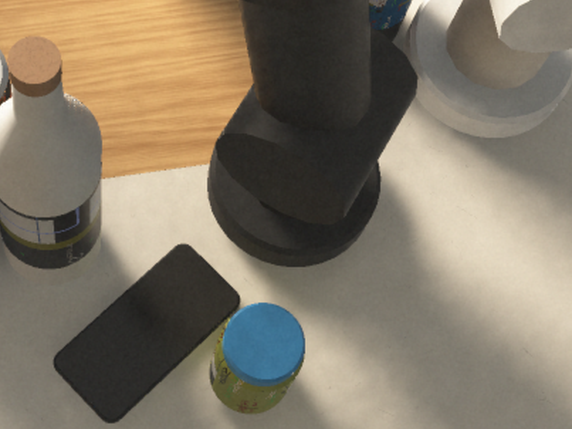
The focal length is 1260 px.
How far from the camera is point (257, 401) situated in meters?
0.899

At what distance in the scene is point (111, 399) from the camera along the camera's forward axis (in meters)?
0.927

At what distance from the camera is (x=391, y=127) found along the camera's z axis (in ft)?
2.879

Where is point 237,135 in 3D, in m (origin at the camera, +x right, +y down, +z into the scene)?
(-0.032, -0.053, 0.842)

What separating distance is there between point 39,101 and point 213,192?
27.7 cm

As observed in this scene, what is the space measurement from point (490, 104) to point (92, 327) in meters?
0.364

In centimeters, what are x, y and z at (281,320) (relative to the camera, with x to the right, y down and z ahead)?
(-0.3, 7.3, 87.1)

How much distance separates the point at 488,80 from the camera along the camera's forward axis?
40.20 inches

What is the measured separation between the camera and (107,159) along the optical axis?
1001 millimetres

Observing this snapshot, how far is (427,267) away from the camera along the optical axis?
3.305 feet

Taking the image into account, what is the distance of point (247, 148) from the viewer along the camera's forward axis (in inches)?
33.50

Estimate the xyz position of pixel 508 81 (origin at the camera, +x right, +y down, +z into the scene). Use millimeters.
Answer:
(178, -106, 1021)

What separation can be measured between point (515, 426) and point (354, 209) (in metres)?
0.203

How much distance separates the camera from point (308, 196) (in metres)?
0.867

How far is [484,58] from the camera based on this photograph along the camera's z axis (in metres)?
0.996
